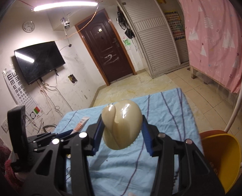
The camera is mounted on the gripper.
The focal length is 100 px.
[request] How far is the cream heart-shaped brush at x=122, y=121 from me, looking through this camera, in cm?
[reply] 9.8 centimeters
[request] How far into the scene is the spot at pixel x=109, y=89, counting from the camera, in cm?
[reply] 248.3 centimeters
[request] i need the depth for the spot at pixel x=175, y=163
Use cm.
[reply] 11.6 centimeters
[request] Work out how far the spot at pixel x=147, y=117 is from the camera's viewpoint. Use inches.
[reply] 9.3 inches
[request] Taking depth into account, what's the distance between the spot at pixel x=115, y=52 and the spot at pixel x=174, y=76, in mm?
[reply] 1567 millimeters
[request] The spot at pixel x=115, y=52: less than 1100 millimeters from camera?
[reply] no
